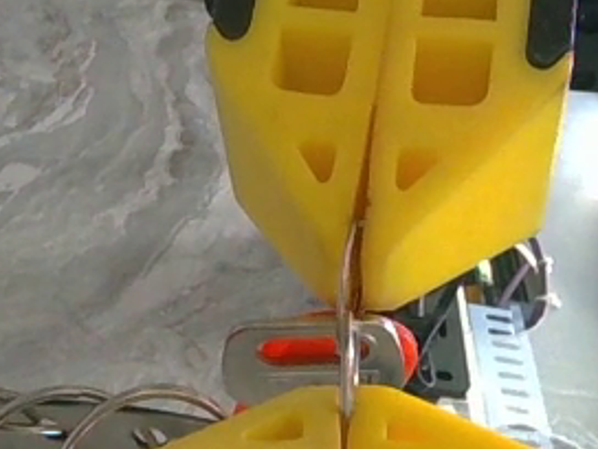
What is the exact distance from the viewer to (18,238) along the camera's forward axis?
0.504 metres

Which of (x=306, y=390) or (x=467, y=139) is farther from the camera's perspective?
(x=467, y=139)

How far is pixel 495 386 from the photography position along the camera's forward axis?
0.527 meters

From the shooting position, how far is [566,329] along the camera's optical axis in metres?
0.572

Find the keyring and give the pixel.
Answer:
(350, 296)

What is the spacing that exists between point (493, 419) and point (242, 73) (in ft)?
1.414

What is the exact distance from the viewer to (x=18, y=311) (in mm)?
473

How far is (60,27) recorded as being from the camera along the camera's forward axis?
641mm

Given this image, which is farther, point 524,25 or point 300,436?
point 524,25

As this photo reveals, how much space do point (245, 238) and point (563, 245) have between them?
0.780 feet

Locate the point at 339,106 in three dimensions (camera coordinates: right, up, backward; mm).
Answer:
(5, 16, -113)

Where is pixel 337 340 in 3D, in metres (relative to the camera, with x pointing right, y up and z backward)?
(0.005, -0.015, -0.114)

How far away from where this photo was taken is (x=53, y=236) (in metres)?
0.512

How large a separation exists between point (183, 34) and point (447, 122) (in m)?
0.592

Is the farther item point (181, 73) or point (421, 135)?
point (181, 73)

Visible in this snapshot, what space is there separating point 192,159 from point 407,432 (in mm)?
513

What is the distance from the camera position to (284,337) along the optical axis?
0.119 metres

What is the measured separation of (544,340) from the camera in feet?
1.843
